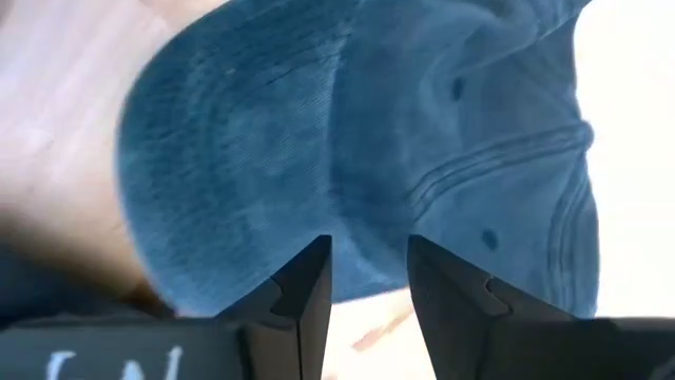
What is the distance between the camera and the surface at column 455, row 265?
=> 0.080 meters
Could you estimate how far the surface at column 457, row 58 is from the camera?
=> 0.160 meters
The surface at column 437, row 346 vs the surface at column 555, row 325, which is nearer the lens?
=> the surface at column 555, row 325
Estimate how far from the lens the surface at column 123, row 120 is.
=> 0.139 meters
